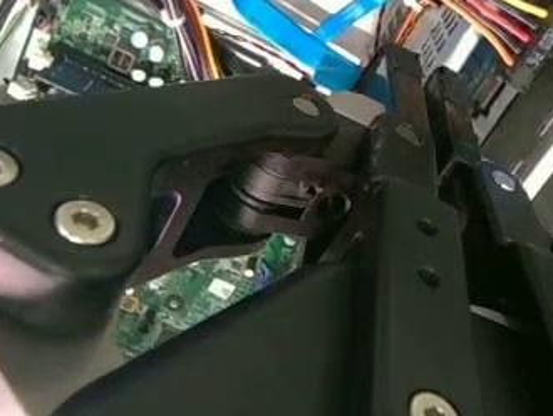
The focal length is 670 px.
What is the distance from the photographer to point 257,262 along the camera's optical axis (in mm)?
387

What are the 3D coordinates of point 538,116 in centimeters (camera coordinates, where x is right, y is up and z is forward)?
(7.4, 2.5, 17.9)

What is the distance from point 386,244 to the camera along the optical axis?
0.284ft

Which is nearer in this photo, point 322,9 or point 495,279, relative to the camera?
point 495,279

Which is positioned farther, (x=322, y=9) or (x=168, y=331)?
(x=168, y=331)

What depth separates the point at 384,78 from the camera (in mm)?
144

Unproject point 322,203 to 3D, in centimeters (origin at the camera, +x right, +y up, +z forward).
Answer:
(0.8, 0.1, 11.9)

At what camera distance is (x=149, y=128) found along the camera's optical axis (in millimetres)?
93

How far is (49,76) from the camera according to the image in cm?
31.7

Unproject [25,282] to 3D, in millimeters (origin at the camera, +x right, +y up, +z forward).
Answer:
(-25, -7, 72)

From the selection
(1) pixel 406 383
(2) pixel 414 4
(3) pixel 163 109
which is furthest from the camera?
(2) pixel 414 4

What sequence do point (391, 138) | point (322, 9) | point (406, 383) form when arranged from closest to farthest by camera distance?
1. point (406, 383)
2. point (391, 138)
3. point (322, 9)

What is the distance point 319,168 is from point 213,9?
0.23m

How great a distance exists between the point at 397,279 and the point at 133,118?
42 mm

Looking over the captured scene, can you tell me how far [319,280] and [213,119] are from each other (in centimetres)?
3.0

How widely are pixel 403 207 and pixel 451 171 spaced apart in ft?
0.15

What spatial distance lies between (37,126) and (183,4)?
185 mm

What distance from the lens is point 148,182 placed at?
0.279 feet

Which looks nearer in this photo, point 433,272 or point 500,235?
point 433,272

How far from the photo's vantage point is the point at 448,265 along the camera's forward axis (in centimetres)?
8.7

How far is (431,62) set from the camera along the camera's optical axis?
0.670ft

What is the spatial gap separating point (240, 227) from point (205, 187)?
12mm

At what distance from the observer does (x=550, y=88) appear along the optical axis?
17.4 centimetres
